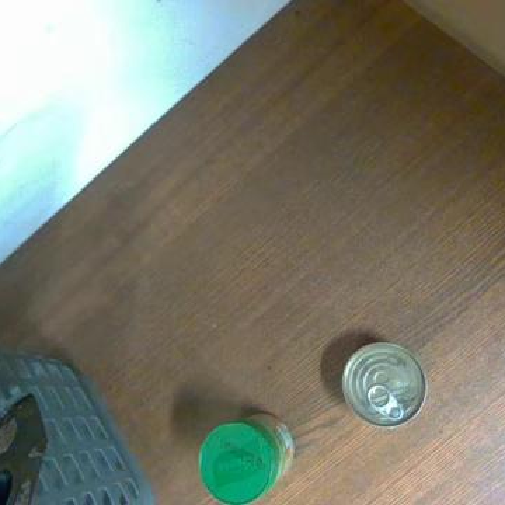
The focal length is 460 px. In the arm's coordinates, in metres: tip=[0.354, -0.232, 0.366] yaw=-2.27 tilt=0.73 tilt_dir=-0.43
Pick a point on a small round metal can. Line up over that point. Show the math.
Small round metal can: at (385, 379)
Going straight down, the gripper lands at: (369, 385)
Gap right in the image ≈ 0.015 m
Gap up in the image ≈ 0.006 m
Image right, in the arm's axes = (cos(yaw), sin(yaw)) = (cos(-2.27), sin(-2.27)) = (-0.644, -0.765)
Image up, in the arm's axes = (-sin(yaw), cos(yaw)) = (0.765, -0.644)
Move = gap right × image right + gap up × image up = 0.015 × (-0.644, -0.765) + 0.006 × (0.765, -0.644) = (-0.005, -0.015) m
New position = tip + move = (0.354, -0.232) + (-0.005, -0.015) = (0.349, -0.247) m
Distance to move = √((-0.005)² + (-0.015)²) = 0.016 m
Lined up before the move (within 0.02 m)? 0.016 < 0.02, so yes
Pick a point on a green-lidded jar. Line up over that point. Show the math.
Green-lidded jar: at (247, 453)
Going straight down, the gripper lands at: (369, 385)
Gap right in the image ≈ -0.099 m
Gap up in the image ≈ -0.056 m
Image right, in the arm's axes = (cos(yaw), sin(yaw)) = (cos(-2.27), sin(-2.27)) = (-0.644, -0.765)
Image up, in the arm's axes = (-sin(yaw), cos(yaw)) = (0.765, -0.644)
Move = gap right × image right + gap up × image up = -0.099 × (-0.644, -0.765) + (-0.056) × (0.765, -0.644) = (0.021, 0.112) m
New position = tip + move = (0.354, -0.232) + (0.021, 0.112) = (0.375, -0.120) m
Distance to move = √(0.021² + 0.112²) = 0.114 m
Lined up before the move (within 0.02 m)? 0.114 ≥ 0.02, so no
